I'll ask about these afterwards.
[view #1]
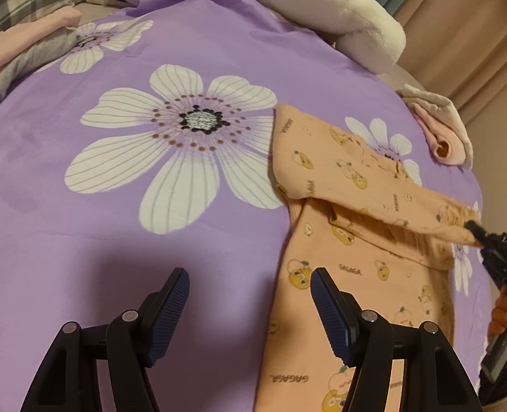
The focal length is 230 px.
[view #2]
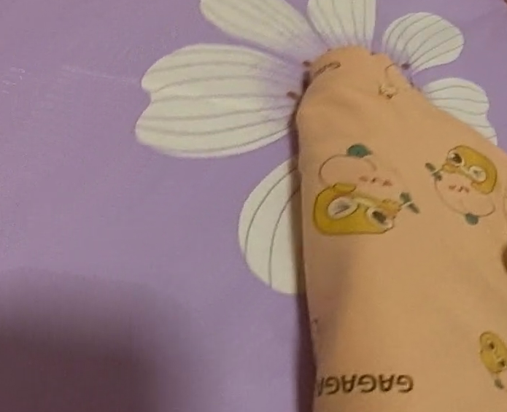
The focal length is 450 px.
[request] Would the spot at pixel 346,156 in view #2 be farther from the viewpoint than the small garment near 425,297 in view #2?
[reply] yes
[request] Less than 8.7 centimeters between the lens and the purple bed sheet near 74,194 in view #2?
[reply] no
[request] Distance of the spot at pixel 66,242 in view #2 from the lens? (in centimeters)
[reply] 15
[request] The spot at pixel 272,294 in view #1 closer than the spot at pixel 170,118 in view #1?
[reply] yes
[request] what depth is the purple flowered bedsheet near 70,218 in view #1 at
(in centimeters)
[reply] 12
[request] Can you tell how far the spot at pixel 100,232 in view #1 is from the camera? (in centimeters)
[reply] 13
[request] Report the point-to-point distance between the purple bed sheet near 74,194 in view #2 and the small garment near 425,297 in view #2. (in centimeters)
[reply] 14
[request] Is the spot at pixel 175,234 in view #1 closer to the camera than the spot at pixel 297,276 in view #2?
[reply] yes
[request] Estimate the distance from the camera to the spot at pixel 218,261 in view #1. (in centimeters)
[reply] 16
